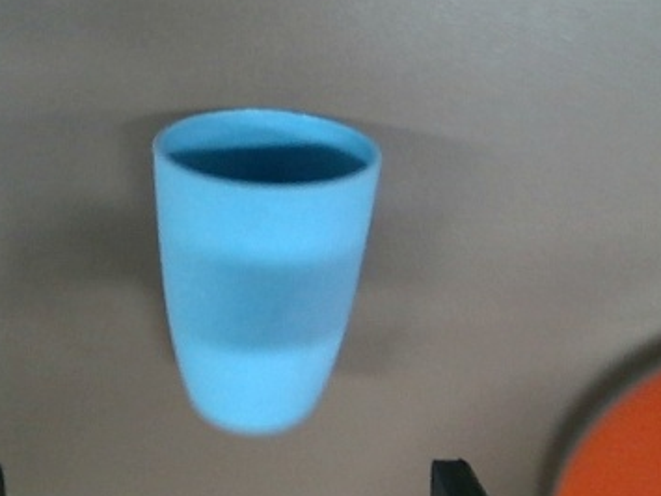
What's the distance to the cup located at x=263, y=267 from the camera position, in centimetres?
around 22.6 cm
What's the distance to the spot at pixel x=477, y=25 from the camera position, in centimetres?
around 26.1 cm
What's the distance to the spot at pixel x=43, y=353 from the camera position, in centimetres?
around 31.0 cm
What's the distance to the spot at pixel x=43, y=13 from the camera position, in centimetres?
around 25.4 cm
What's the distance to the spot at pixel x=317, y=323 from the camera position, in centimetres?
around 24.6 cm
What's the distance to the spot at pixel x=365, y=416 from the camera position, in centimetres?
around 32.6 cm
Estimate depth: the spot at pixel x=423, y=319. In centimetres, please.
around 30.7 cm
